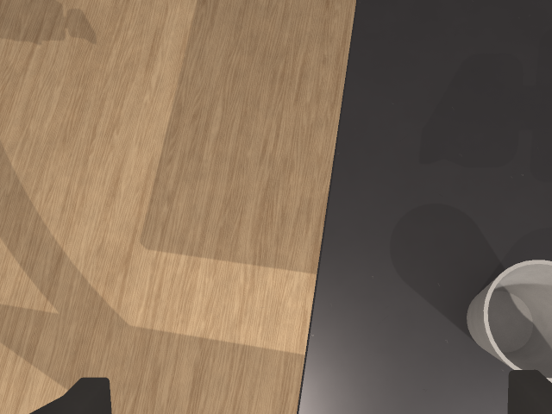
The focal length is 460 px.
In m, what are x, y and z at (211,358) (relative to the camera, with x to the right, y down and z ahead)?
(-0.163, 0.386, 1.192)

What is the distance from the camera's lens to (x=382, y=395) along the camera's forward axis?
0.41 meters

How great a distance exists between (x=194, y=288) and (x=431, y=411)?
35.82 inches

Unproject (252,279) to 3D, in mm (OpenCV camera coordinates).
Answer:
(-62, 192, 1229)

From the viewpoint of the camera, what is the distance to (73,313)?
4.163ft

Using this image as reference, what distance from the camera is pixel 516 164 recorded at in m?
0.45

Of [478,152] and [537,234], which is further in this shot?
[478,152]

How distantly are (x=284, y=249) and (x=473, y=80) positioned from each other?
82.0 centimetres

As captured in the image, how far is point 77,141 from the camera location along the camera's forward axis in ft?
4.59

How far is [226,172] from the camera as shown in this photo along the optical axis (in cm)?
131.6

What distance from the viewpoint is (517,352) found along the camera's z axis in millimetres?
399

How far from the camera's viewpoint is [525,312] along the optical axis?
41.2 centimetres

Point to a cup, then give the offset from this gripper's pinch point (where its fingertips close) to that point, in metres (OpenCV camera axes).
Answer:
(541,320), offset (0.225, 0.053, 0.291)

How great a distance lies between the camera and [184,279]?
1.25 metres

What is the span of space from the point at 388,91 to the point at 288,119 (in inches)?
33.78

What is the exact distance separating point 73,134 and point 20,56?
34.5 centimetres
